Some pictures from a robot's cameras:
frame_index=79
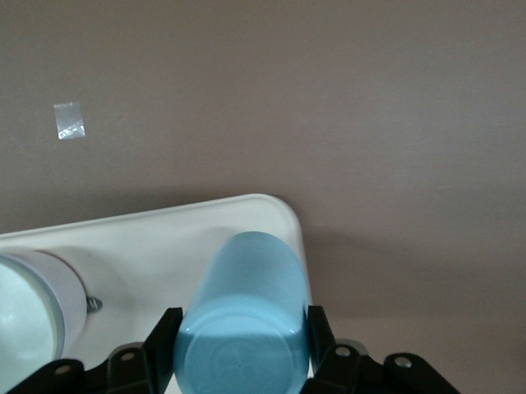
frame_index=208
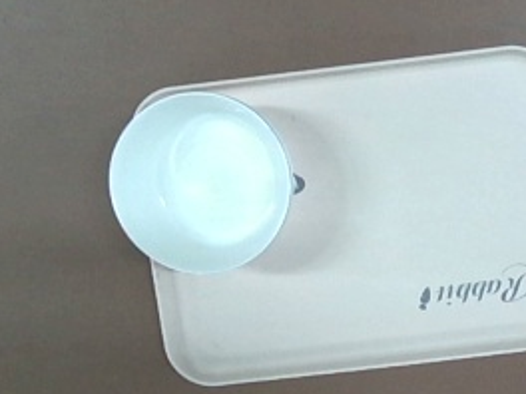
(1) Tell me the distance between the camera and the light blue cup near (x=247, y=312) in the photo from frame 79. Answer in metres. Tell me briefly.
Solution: Close to 0.121 m.
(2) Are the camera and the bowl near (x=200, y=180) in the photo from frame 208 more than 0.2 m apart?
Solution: yes
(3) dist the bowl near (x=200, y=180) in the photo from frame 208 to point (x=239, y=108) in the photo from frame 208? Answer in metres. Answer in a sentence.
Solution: It comes to 0.072 m.
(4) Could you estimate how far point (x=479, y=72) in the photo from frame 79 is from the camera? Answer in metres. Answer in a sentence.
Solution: I'd estimate 0.247 m.
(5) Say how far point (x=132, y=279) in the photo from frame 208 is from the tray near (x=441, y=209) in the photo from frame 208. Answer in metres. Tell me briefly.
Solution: Estimated: 0.233 m.
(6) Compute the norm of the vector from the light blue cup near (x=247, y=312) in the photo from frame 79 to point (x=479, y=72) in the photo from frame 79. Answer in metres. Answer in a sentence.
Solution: It comes to 0.259 m.
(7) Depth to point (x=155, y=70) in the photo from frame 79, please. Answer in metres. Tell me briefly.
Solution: Roughly 0.259 m from the viewpoint.
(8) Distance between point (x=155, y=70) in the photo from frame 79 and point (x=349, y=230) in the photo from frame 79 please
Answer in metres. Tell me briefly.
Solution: Around 0.207 m.
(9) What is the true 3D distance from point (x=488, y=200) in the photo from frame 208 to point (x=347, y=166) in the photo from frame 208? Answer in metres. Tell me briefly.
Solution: Close to 0.105 m.
